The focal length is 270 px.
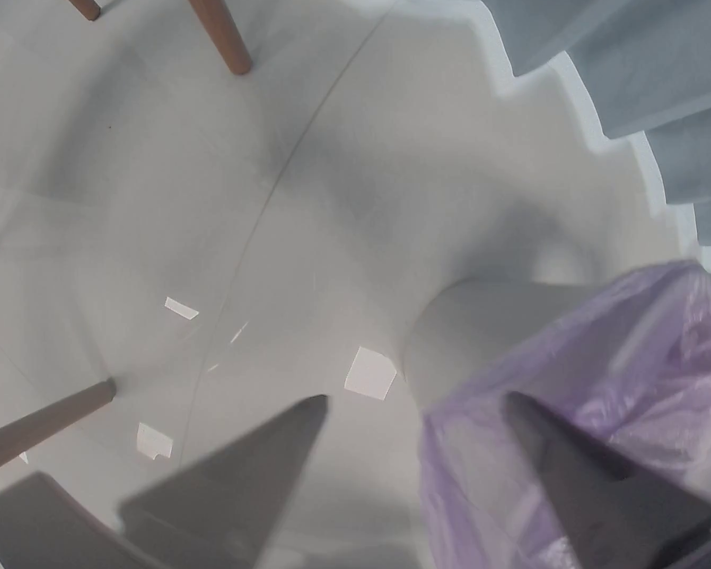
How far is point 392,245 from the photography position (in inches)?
11.77

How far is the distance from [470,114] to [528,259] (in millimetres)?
206

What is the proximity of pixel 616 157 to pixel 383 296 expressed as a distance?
47.1cm

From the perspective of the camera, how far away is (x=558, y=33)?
0.166m

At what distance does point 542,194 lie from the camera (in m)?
0.304

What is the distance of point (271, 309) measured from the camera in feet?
0.978

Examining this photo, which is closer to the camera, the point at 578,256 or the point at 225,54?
the point at 225,54

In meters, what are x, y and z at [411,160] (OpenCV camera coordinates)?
(0.061, -0.142, 0.289)

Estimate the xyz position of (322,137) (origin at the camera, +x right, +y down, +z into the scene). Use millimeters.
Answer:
(-41, -160, 280)

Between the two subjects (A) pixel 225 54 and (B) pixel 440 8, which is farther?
(B) pixel 440 8

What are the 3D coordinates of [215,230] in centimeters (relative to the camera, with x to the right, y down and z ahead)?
(-15.2, -5.5, 28.4)

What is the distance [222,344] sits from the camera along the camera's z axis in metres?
0.299

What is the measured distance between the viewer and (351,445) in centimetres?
32.2

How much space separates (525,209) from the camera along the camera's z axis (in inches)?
11.99

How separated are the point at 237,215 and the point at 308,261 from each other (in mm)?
92

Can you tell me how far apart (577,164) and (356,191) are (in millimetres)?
340

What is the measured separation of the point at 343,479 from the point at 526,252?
0.386 metres

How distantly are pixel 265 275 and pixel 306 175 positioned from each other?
115mm

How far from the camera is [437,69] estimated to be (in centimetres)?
27.6

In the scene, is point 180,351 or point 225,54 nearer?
point 225,54

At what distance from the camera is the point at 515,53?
0.770 feet
